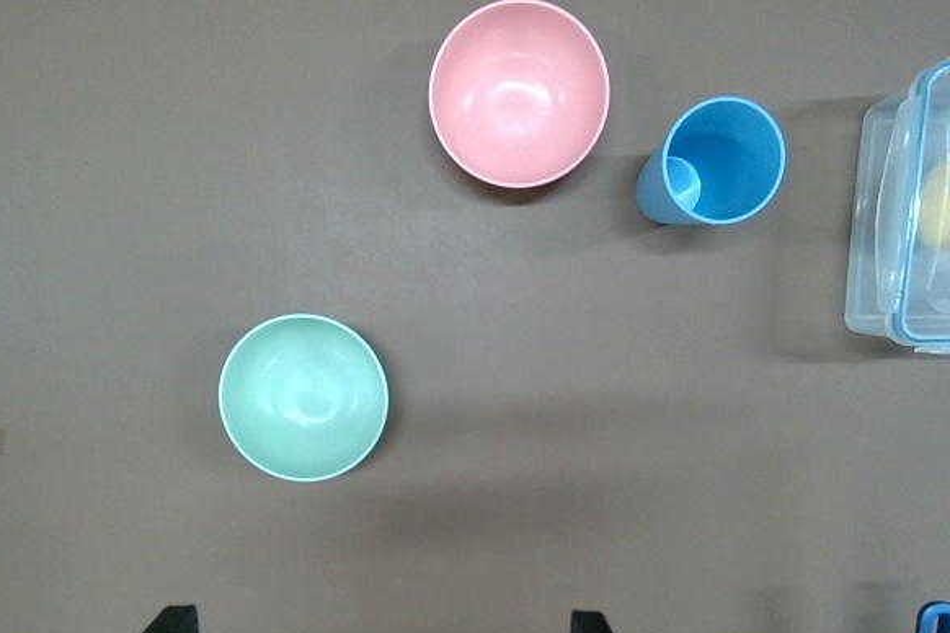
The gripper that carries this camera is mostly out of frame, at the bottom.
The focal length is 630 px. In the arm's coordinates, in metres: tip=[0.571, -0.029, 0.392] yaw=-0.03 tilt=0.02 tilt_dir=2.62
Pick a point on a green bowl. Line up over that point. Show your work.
Green bowl: at (302, 392)
Where the gripper would land: (424, 414)
Error right in the image ≈ -0.106 m
Error up in the image ≈ 0.022 m
Image right, in the arm's axes = (cos(yaw), sin(yaw)) = (cos(-0.03), sin(-0.03)) = (1.000, -0.030)
Image up, in the arm's axes = (-sin(yaw), cos(yaw)) = (0.030, 1.000)
Move = error right · image right + error up · image up = -0.106 · (1.000, -0.030) + 0.022 · (0.030, 1.000) = (-0.105, 0.025) m
New position = tip + move = (0.571, -0.029) + (-0.105, 0.025) = (0.466, -0.004) m
Distance to move = √((-0.105)² + 0.025²) = 0.108 m
Lined up already (within 0.02 m)? 0.108 ≥ 0.02, so no
